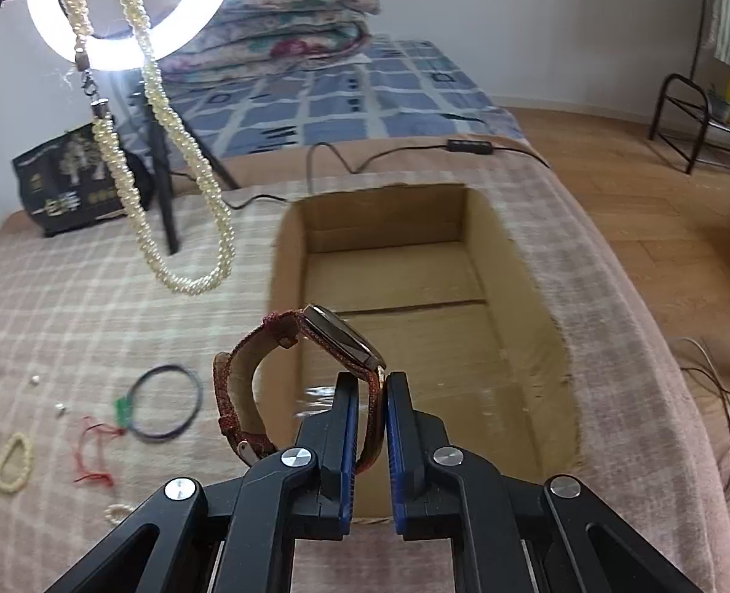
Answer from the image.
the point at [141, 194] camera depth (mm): 453
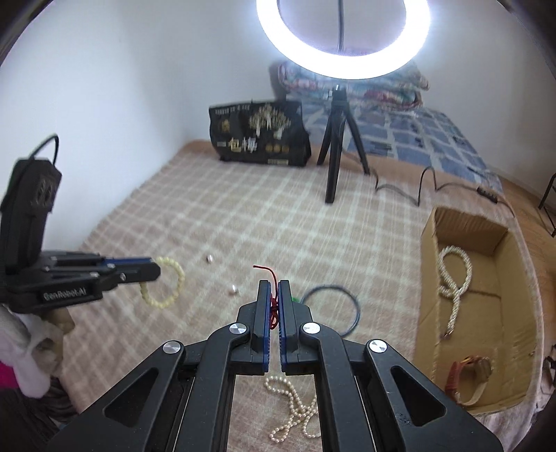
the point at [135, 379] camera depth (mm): 45
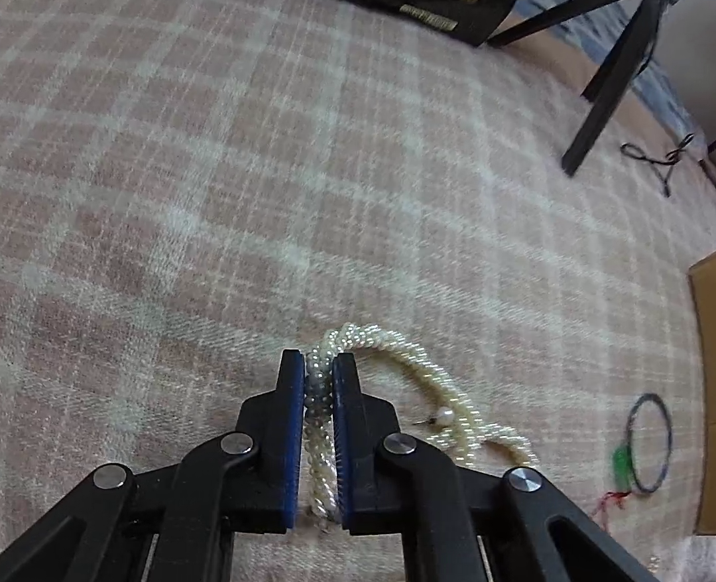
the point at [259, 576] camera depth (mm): 120
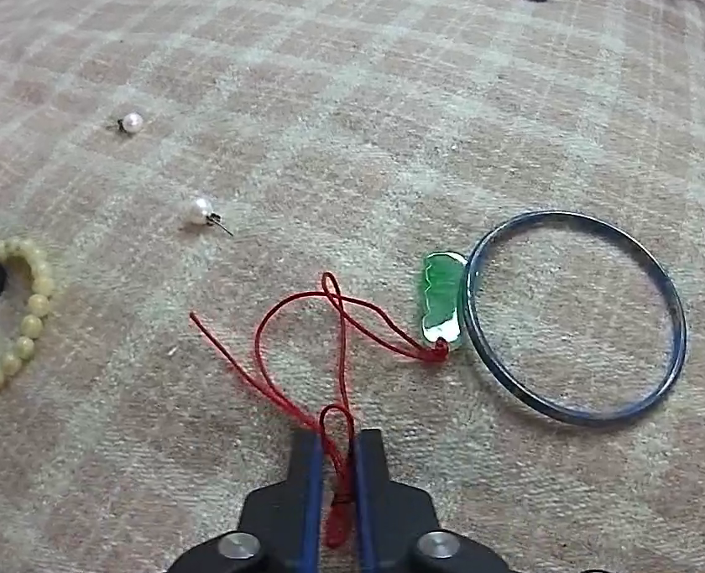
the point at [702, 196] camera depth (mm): 157
